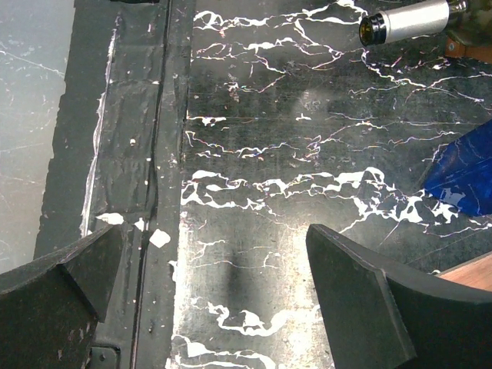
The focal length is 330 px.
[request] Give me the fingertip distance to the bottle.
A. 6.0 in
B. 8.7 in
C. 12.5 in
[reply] C
